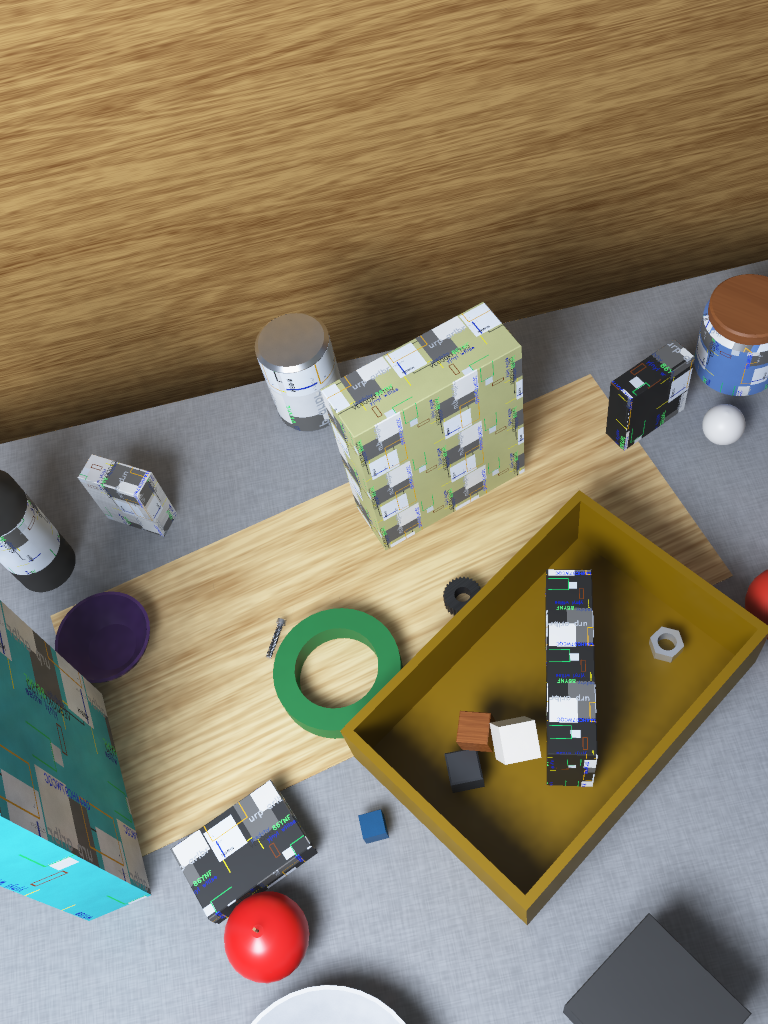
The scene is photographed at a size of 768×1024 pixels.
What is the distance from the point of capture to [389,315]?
1412 millimetres

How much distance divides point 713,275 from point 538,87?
281mm

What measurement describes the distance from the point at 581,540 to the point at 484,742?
0.236 metres

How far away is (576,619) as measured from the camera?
84.8 cm

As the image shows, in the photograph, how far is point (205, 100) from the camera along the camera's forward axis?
42.30 inches

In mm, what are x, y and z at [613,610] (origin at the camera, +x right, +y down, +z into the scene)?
(209, 90, 946)

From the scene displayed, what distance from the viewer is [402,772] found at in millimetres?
899

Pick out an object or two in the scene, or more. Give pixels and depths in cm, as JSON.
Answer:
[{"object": "box", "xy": [648, 394], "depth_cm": 96.8}, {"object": "can", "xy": [297, 368], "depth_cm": 99.8}]

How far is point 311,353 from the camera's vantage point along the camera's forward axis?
1002 mm

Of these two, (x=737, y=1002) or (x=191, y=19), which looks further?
(x=191, y=19)

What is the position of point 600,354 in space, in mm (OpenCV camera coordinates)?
(227, -165, 1092)

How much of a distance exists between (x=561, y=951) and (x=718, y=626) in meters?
0.298

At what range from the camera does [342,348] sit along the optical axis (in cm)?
145.2

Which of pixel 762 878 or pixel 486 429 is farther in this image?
pixel 486 429

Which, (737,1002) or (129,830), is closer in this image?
(737,1002)

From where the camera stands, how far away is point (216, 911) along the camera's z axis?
2.746 feet

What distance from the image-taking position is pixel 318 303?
136.5 cm

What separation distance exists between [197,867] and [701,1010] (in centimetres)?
40.1
